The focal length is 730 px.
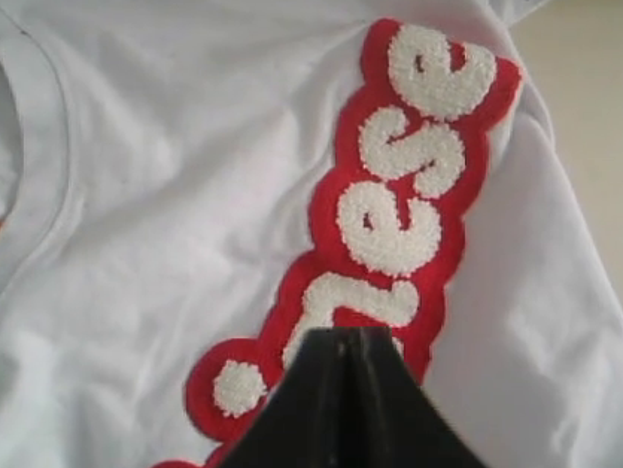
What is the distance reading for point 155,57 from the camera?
1.003 ft

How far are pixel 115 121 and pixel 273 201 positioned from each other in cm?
7.2

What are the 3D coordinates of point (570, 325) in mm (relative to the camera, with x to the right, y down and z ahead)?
(106, 37, 300)

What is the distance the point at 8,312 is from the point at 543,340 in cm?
20.6

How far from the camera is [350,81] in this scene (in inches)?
12.00

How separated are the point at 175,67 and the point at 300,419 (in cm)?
24.2

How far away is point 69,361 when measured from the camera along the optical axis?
282mm

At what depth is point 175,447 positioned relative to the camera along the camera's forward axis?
279mm

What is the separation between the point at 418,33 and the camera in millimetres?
310

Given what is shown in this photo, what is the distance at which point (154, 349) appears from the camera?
28.5 centimetres

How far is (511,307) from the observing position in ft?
0.98

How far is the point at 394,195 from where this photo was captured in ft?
0.98

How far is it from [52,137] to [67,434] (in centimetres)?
11.3

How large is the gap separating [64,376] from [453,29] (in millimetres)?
211

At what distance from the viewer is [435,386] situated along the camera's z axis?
0.29 m

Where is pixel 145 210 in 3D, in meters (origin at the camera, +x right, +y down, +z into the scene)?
(-0.066, -0.009, 0.295)

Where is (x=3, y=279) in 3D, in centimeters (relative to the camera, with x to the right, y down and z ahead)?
(-11.6, 1.7, 28.6)
